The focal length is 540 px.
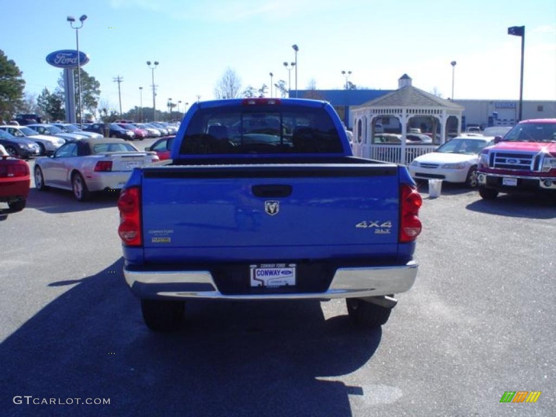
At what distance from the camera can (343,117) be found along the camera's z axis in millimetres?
56562

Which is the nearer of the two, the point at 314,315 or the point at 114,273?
the point at 314,315

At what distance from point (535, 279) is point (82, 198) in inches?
393

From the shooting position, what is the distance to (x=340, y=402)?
3.63 m

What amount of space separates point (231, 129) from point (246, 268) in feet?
7.57

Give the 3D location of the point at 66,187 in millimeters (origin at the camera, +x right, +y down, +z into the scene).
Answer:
(-5259, -520, 13547)

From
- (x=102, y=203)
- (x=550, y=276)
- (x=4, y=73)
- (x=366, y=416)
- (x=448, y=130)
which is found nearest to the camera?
(x=366, y=416)

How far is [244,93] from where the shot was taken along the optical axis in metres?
42.0

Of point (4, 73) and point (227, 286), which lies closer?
point (227, 286)

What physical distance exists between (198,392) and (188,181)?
146cm

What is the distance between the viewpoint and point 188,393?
3.72 meters

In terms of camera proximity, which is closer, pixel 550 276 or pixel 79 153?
pixel 550 276

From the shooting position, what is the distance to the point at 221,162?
18.7 ft

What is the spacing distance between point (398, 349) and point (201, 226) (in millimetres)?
1978

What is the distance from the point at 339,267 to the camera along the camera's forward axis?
3.89 metres

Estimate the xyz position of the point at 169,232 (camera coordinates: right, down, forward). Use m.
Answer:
(-0.76, 0.17, 3.81)

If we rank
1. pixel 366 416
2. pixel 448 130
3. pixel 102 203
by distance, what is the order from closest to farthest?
pixel 366 416, pixel 102 203, pixel 448 130

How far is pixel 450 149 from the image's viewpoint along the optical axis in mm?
16594

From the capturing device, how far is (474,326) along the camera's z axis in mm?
5070

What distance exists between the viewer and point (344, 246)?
393 cm

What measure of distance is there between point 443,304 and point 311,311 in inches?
55.2

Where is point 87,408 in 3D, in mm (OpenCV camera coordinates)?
(-1235, 1295, 3535)

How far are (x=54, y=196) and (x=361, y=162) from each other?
434 inches
